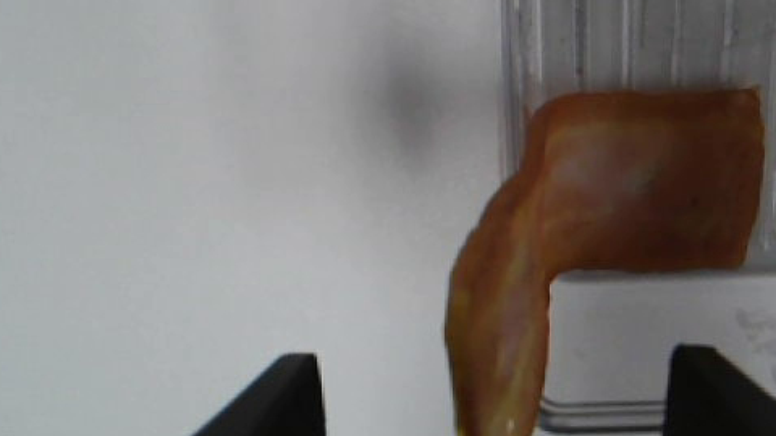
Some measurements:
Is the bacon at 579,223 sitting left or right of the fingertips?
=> Right, I think.
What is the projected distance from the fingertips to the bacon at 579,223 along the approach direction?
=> I'd say 69 mm.
